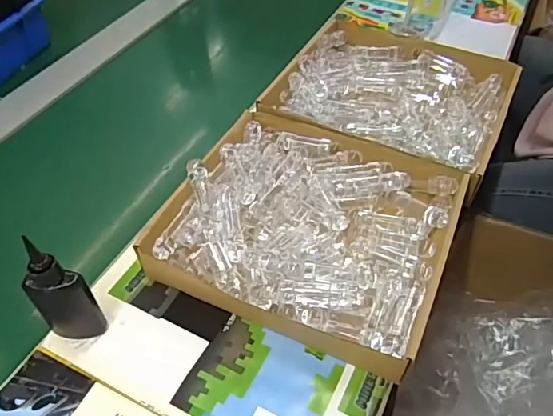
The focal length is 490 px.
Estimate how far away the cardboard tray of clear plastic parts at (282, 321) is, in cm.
57.1
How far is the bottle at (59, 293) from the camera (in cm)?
46.4
